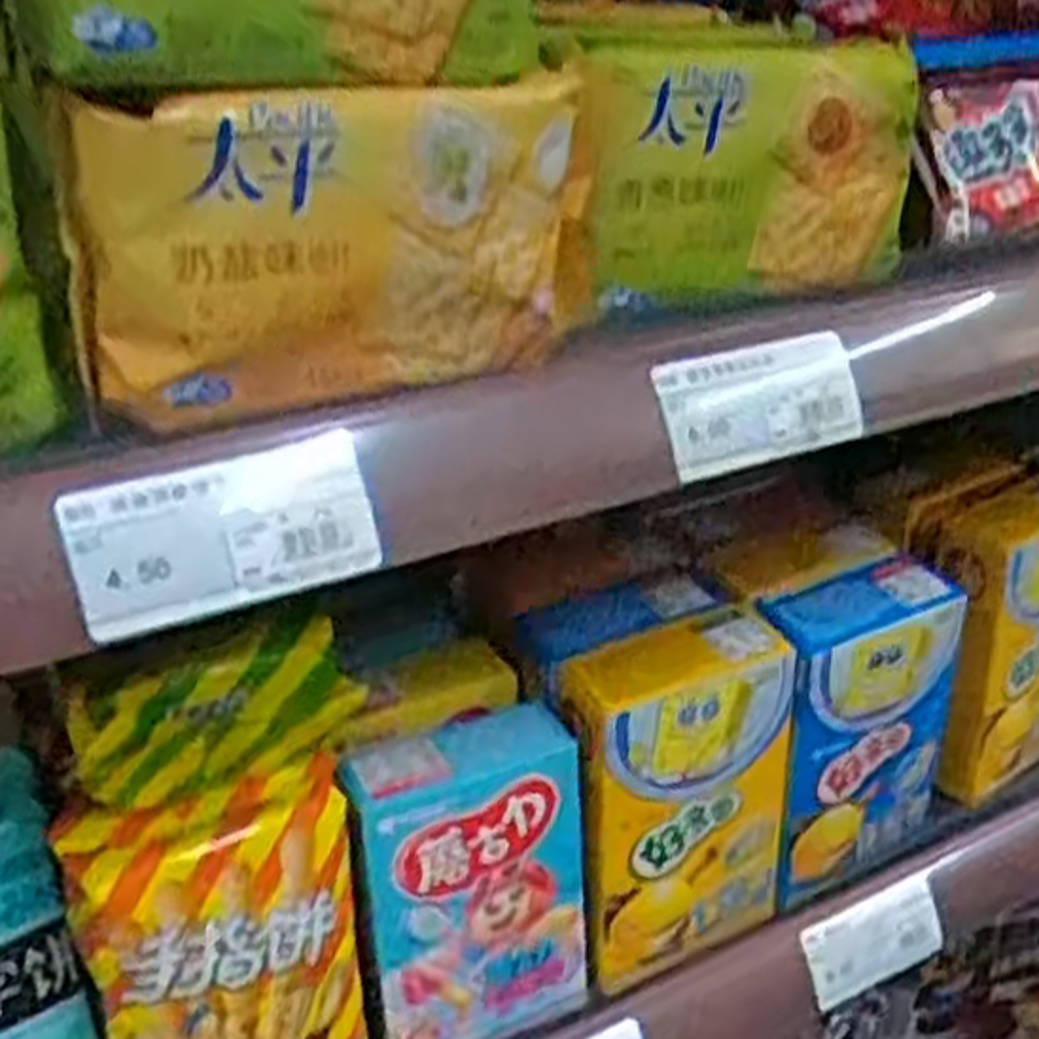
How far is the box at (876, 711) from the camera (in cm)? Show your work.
Opposite edges: (912, 558), (782, 908)
True size ≈ 17.2 cm
Size in the image = √((912 − 782)² + (908 − 558)²) = 373 px
Focal length ≈ 1350 px
Distance = focal length × true size ÷ size in the image = 1350 × 17.2 ÷ 373 = 62.3 cm
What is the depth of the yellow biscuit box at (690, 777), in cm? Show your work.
Opposite edges: (668, 621), (710, 947)
True size ≈ 14.0 cm
Size in the image = √((710 − 668)² + (947 − 621)²) = 329 px
Distance = focal length × true size ÷ size in the image = 1350 × 14.0 ÷ 329 = 57.4 cm
